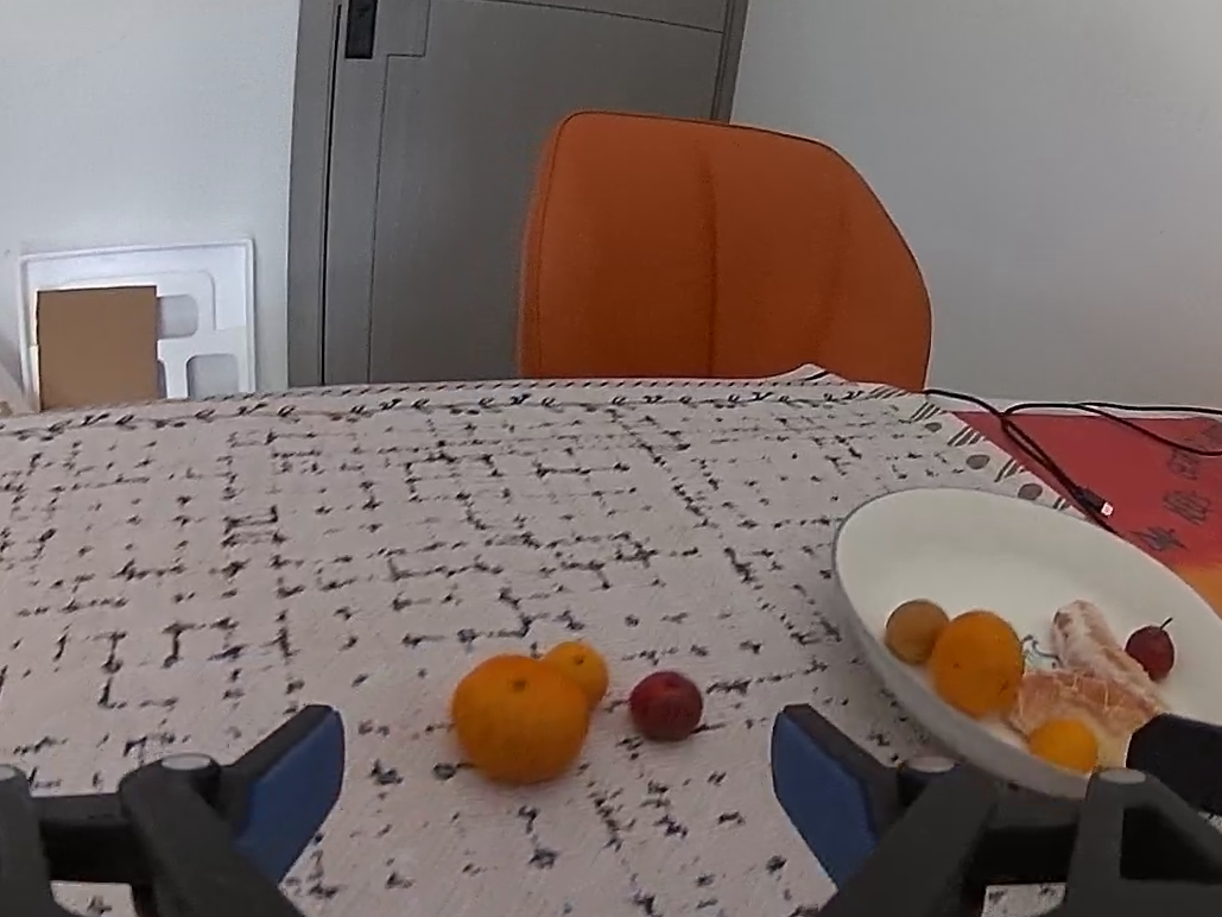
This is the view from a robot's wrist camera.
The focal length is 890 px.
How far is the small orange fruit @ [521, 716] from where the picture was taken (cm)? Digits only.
25.9
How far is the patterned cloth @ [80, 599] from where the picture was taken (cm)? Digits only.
31.6
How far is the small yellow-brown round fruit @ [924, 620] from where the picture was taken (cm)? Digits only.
32.9
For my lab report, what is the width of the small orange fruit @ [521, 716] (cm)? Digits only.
4.2
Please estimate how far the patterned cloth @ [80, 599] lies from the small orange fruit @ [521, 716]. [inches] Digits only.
7.6
